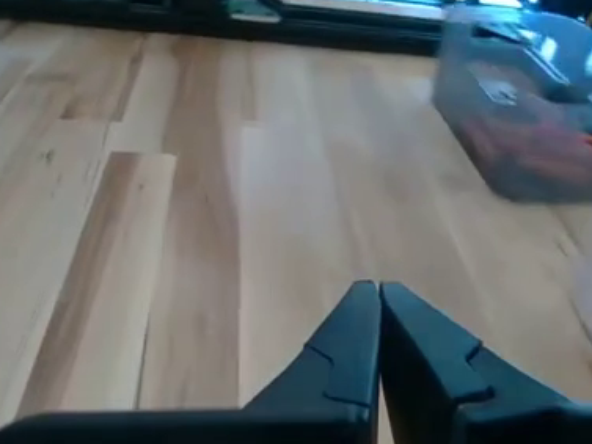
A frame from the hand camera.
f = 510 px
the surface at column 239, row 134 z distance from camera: 394 millimetres
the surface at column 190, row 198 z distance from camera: 329 millimetres
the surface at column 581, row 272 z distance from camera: 311 millimetres
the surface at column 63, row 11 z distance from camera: 506 millimetres
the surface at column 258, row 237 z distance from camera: 307 millimetres
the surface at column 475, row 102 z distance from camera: 384 millimetres
